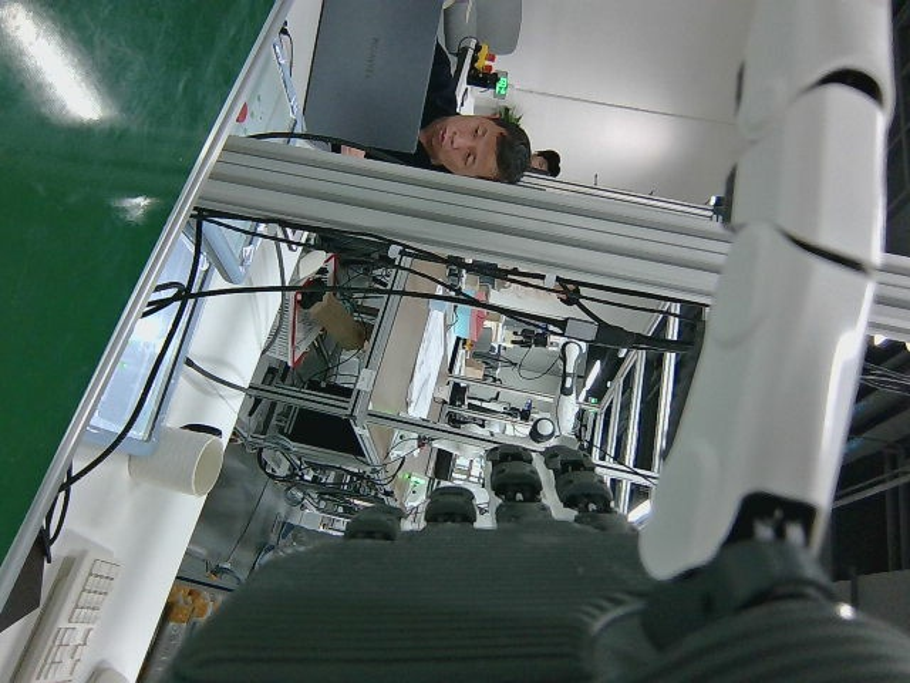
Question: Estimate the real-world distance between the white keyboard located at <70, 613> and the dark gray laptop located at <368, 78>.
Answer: Just about 943 mm.

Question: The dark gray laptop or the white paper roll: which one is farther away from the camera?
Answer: The dark gray laptop is deeper.

